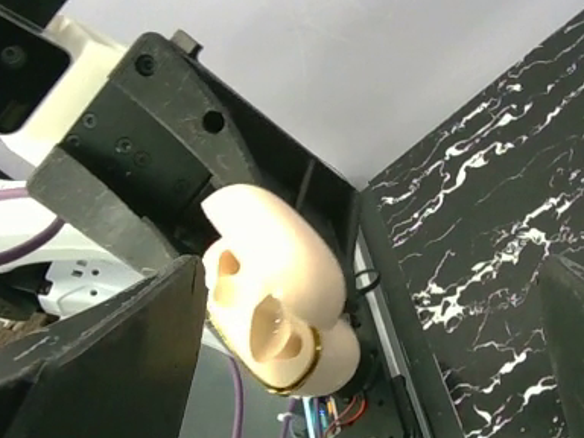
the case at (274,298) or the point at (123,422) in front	point at (123,422)
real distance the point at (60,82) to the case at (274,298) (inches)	6
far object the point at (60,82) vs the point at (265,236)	point at (60,82)
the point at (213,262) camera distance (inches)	7
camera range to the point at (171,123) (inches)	8
